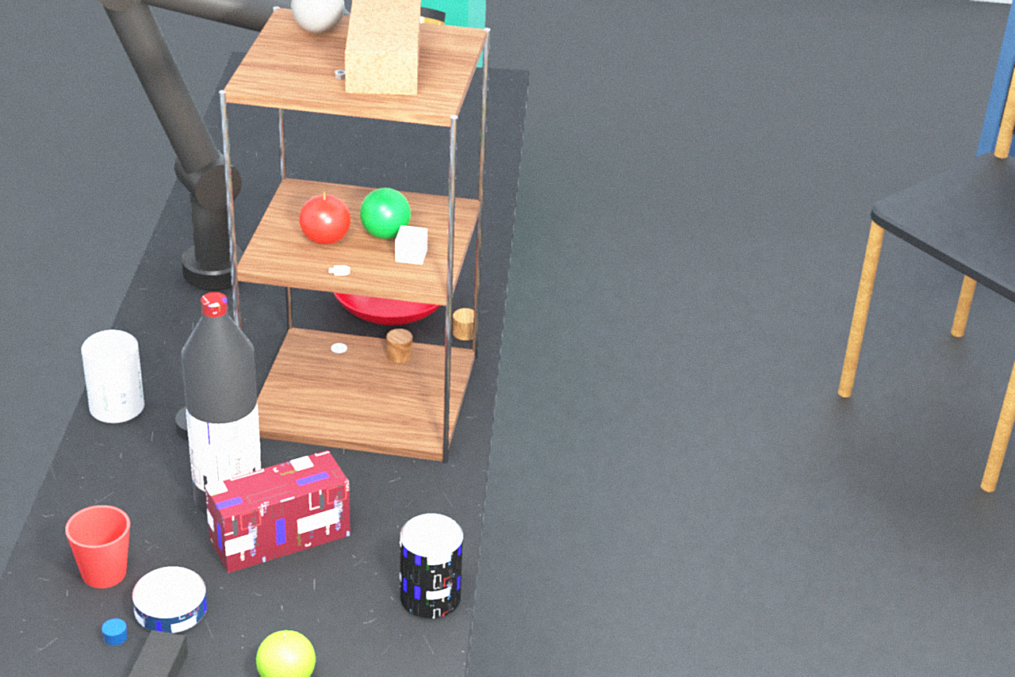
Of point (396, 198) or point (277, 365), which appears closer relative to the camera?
point (396, 198)

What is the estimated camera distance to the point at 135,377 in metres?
2.26

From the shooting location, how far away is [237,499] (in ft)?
6.64

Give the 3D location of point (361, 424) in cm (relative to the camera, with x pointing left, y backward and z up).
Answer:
(20.1, -227.7, -11.8)

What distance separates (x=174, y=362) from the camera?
239.6cm

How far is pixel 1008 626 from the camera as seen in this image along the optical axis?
9.838 feet

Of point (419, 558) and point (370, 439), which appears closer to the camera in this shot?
point (419, 558)

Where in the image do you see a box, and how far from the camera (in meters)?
(383,47), 1.955 meters

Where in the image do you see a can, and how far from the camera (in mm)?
(430, 566), 1944 mm

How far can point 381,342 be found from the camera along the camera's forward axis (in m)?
2.44

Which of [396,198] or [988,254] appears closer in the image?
[396,198]

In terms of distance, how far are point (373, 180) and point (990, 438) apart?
145.3 centimetres

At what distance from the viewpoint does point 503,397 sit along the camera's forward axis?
3.49 meters

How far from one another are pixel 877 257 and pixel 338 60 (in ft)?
5.29

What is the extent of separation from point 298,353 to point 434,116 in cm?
58.4

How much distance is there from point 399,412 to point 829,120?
101.81 inches

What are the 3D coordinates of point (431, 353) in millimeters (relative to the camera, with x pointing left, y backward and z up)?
(110, -2419, -21)

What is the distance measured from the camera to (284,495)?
80.05 inches

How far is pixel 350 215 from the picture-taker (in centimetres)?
216.7
